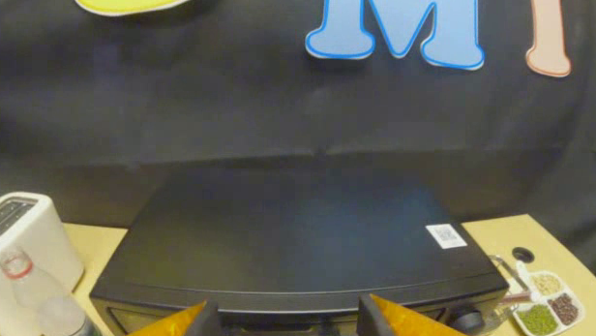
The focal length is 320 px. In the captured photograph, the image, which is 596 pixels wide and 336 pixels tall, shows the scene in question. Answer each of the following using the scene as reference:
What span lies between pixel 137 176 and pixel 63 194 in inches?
7.98

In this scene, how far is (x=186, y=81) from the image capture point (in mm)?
447

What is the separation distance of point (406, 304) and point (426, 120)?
421 millimetres

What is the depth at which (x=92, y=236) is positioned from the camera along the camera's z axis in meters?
0.518

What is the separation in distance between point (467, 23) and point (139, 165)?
0.675 m

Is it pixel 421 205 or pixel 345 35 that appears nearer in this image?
pixel 421 205

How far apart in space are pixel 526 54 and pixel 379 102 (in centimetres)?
39.7

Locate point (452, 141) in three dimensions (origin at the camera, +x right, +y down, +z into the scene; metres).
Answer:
(0.302, -0.057, 0.549)

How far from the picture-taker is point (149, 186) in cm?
51.4

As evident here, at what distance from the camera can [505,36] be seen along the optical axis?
476 millimetres

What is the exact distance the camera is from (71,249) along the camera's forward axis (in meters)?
0.396

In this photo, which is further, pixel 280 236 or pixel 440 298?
pixel 280 236

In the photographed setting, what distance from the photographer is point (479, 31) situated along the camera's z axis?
469 millimetres

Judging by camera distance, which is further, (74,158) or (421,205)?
(74,158)

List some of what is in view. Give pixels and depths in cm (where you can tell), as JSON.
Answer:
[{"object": "white toaster", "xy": [4, 262]}, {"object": "clear bottle", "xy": [59, 311]}, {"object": "black electric oven", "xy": [280, 248], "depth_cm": 25.1}]

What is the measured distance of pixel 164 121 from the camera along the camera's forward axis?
1.532 feet

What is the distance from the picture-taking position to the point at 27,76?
38.4 centimetres

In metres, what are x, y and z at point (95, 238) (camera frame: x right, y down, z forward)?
(-0.407, 0.164, 0.513)
